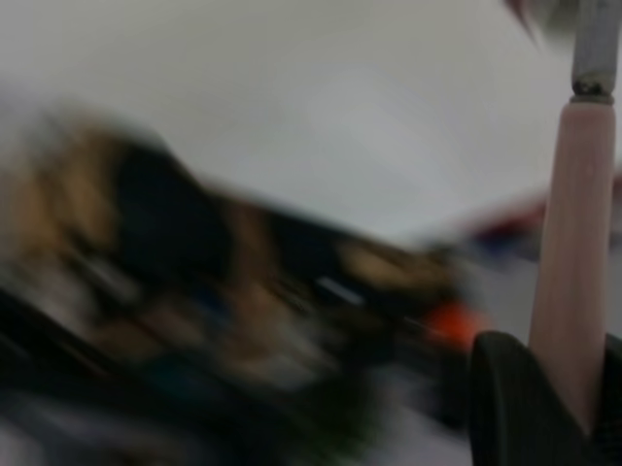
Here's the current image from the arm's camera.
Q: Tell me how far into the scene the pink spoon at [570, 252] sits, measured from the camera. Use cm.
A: 10.8 cm
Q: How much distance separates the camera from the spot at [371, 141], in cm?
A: 43.7 cm
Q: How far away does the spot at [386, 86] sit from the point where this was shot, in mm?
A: 379 mm
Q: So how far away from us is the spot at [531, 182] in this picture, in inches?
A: 23.8 in
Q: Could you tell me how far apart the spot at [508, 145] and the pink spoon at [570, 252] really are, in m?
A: 0.426 m
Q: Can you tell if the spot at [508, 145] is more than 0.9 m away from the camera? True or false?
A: False
